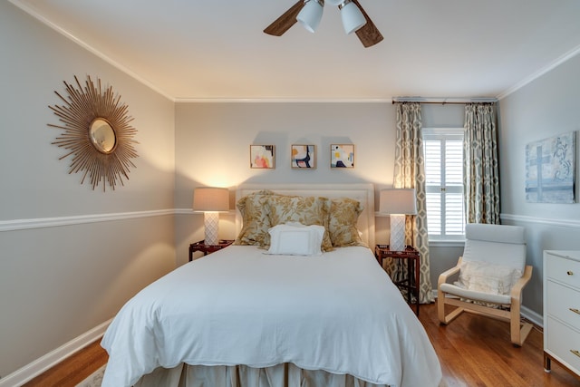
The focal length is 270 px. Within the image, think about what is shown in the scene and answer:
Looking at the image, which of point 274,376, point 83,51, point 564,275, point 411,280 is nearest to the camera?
point 274,376

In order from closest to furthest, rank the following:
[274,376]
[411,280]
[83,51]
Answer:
[274,376] → [83,51] → [411,280]

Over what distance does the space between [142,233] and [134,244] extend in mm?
166

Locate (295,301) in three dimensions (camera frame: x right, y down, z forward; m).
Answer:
(0.03, 0.62, 1.57)

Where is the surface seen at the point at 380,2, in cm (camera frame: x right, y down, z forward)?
(61, -130, 186)

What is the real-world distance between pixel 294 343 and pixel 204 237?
258cm

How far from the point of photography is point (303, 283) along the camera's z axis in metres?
1.76

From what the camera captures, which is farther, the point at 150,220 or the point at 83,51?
the point at 150,220

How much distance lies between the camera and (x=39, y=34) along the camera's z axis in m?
2.09

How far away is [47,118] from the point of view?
2.14 meters

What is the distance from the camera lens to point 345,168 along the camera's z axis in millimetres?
3688

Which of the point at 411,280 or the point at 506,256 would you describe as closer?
the point at 506,256

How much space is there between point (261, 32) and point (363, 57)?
1013 millimetres

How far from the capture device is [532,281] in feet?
9.88

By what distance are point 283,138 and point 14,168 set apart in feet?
8.71

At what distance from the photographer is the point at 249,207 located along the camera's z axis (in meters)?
3.23

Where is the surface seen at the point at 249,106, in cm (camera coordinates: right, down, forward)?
(-55, -120, 376)

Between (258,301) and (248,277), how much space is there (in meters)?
0.30

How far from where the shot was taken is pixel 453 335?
2.65m

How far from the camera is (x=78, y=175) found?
2.39 metres

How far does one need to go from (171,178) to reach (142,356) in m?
2.68

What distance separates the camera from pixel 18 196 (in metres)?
1.95

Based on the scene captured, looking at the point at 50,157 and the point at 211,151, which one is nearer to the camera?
the point at 50,157
